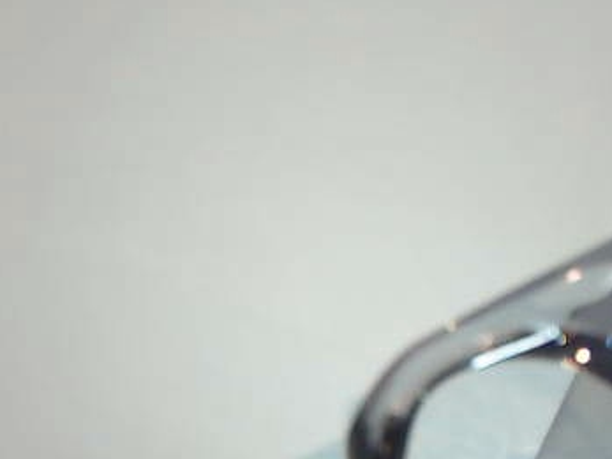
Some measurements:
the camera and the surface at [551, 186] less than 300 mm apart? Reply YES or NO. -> YES
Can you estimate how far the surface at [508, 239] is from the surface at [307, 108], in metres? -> 0.072 m
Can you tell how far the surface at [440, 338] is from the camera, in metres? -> 0.187 m
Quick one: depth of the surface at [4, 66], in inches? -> 9.6 in
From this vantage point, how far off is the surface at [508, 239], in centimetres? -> 21.1 cm
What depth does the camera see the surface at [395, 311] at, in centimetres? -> 19.4 cm
